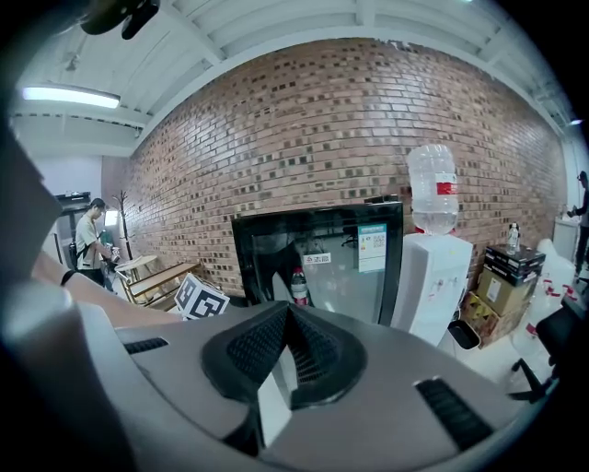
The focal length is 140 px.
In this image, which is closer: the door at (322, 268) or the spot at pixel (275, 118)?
The door at (322, 268).
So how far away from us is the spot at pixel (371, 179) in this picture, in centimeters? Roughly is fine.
73 cm.
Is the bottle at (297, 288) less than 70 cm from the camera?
Yes.
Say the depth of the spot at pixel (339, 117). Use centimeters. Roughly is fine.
71 cm.
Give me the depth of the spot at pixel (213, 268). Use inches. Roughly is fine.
47 in.
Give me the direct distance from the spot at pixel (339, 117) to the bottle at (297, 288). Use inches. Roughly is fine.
38 in.
